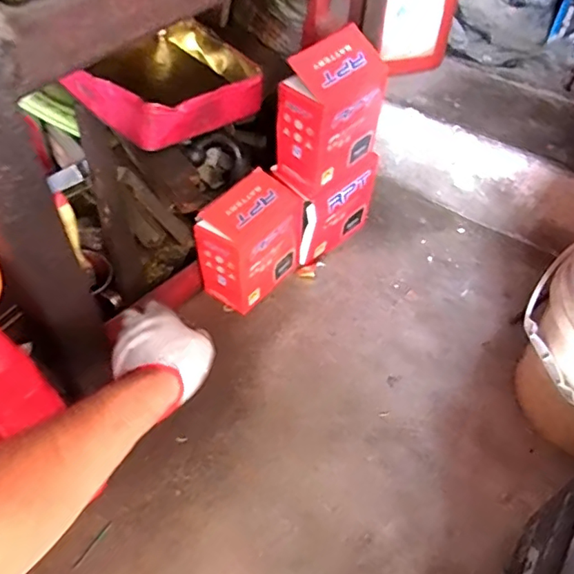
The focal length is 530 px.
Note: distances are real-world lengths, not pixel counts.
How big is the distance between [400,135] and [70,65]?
0.624m

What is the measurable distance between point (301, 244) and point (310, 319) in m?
0.111

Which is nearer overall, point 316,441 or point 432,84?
point 316,441

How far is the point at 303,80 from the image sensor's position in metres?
0.639

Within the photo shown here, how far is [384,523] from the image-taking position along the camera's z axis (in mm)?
586

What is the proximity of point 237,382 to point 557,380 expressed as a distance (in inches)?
14.82

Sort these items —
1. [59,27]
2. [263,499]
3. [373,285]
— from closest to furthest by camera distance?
[59,27] → [263,499] → [373,285]

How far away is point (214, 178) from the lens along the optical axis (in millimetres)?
835

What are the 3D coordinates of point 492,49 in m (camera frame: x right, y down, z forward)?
(0.452, -0.523, 1.170)

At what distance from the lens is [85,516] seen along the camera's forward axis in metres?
0.582

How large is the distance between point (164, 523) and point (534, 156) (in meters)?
0.707

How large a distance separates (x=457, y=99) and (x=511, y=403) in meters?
0.490

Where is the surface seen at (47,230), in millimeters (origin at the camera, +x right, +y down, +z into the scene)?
(-187, -45, 417)

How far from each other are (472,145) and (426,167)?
94mm

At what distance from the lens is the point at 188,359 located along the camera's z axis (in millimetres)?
477

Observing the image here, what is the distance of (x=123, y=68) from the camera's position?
92.1 cm

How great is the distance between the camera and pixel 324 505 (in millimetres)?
598

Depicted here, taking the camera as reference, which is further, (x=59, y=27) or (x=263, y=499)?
(x=263, y=499)

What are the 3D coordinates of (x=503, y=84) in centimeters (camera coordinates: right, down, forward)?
(36.5, -34.0, 89.4)

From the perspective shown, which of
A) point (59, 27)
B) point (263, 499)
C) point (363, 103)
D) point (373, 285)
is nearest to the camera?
point (59, 27)

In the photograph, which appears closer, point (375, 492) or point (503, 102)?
point (375, 492)

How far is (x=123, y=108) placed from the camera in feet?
2.288

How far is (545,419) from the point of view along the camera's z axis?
0.631m
